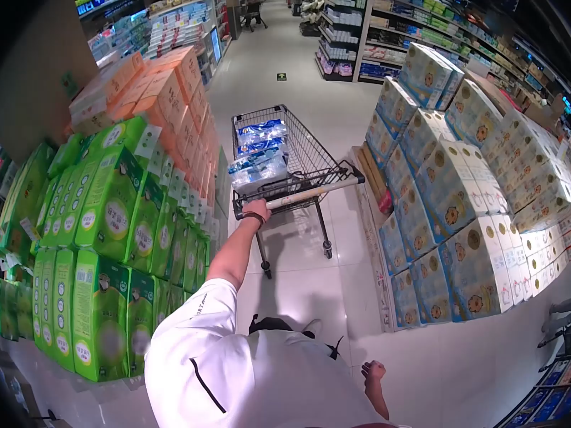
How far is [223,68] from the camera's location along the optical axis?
301.9cm

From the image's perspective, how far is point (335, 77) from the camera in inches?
104.87

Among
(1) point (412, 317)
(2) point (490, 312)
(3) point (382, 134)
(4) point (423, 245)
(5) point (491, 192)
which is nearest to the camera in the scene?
(2) point (490, 312)

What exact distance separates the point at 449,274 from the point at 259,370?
0.87 meters

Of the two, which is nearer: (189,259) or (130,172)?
(130,172)

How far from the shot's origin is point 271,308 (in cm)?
147.9

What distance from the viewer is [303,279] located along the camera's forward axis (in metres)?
1.58

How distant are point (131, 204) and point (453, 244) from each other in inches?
46.34

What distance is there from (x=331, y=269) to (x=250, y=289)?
625 millimetres

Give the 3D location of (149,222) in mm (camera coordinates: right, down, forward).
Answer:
(-471, 24, 655)

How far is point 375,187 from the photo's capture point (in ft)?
5.16

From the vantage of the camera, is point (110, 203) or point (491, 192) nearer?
point (110, 203)

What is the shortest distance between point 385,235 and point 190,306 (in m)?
1.34

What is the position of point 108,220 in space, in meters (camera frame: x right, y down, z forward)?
(-0.476, 0.010, 0.445)

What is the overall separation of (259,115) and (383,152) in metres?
0.89

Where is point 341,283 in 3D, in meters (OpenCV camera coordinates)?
(0.409, 0.517, 1.534)

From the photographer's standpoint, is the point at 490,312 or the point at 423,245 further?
the point at 423,245

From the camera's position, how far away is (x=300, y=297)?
4.951 ft

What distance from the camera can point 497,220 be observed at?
530mm

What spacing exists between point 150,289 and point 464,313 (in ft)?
3.79

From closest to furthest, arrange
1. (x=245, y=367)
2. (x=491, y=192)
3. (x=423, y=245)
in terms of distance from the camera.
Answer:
1. (x=245, y=367)
2. (x=491, y=192)
3. (x=423, y=245)

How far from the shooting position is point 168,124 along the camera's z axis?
0.73 metres

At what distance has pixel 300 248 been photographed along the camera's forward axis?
1.68 m
